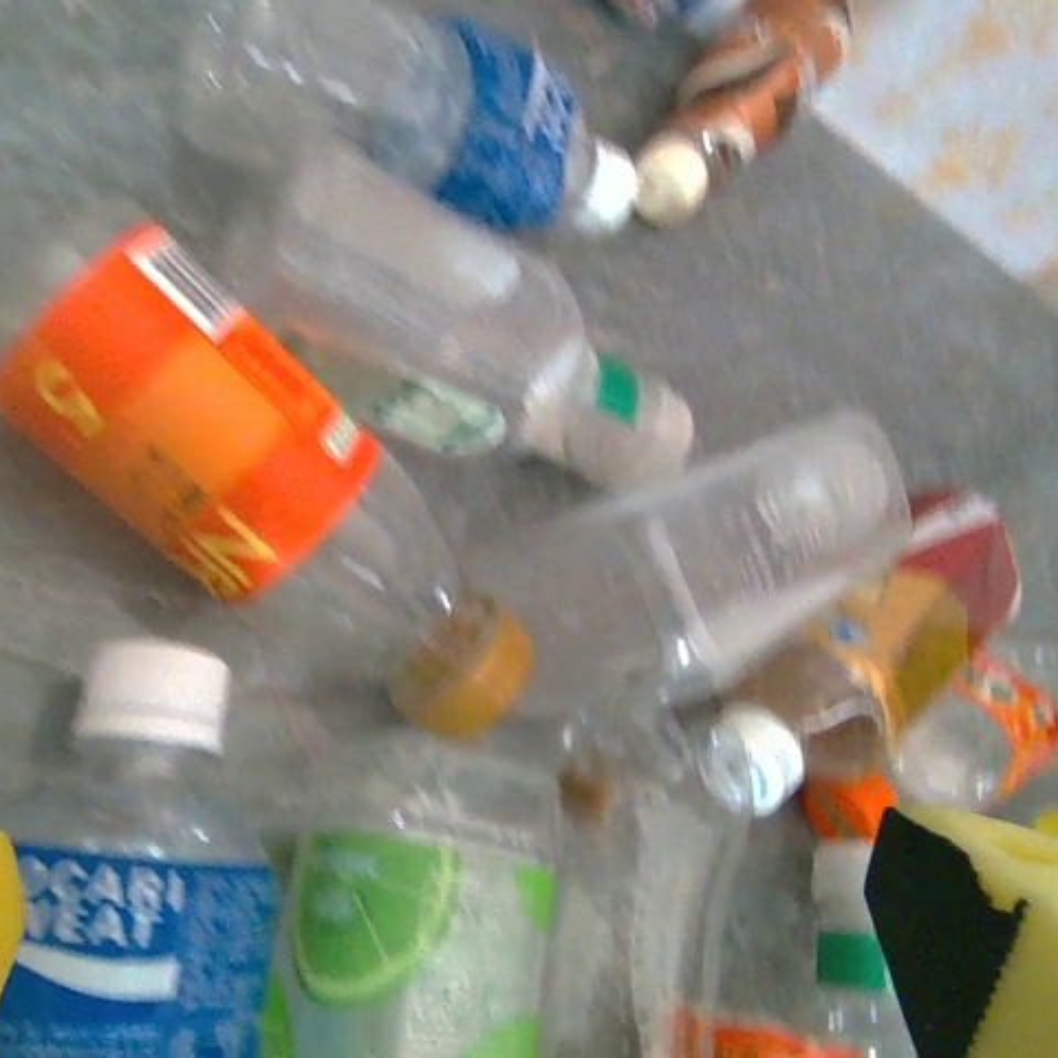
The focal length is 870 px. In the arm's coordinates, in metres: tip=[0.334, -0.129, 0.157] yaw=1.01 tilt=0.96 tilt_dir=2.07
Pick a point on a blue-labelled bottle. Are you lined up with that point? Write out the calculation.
Blue-labelled bottle: at (135, 940)
Going straight down, the gripper lands at: (182, 847)
Gap right in the image ≈ -0.008 m
Gap up in the image ≈ -0.016 m
Image right, in the arm's axes = (cos(yaw), sin(yaw)) = (cos(1.01), sin(1.01)) = (0.532, 0.847)
Image up, in the arm's axes = (-sin(yaw), cos(yaw)) = (-0.847, 0.532)
Move = gap right × image right + gap up × image up = -0.008 × (0.532, 0.847) + (-0.016) × (-0.847, 0.532) = (0.009, -0.015) m
Goal = tip + move = (0.334, -0.129) + (0.009, -0.015) = (0.343, -0.144) m
Length of the move = √(0.009² + (-0.015)²) = 0.017 m
Lined up (within 0.02 m)? 0.017 < 0.02, so yes
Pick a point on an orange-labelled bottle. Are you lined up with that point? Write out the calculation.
Orange-labelled bottle: at (188, 422)
Going straight down, the gripper lands at: (182, 847)
Gap right in the image ≈ -0.006 m
Gap up in the image ≈ 0.087 m
Image right, in the arm's axes = (cos(yaw), sin(yaw)) = (cos(1.01), sin(1.01)) = (0.532, 0.847)
Image up, in the arm's axes = (-sin(yaw), cos(yaw)) = (-0.847, 0.532)
Move = gap right × image right + gap up × image up = -0.006 × (0.532, 0.847) + 0.087 × (-0.847, 0.532) = (-0.077, 0.041) m
Goal = tip + move = (0.334, -0.129) + (-0.077, 0.041) = (0.257, -0.088) m
Length of the move = √((-0.077)² + 0.041²) = 0.087 m
Lined up (within 0.02 m)? 0.087 ≥ 0.02, so no
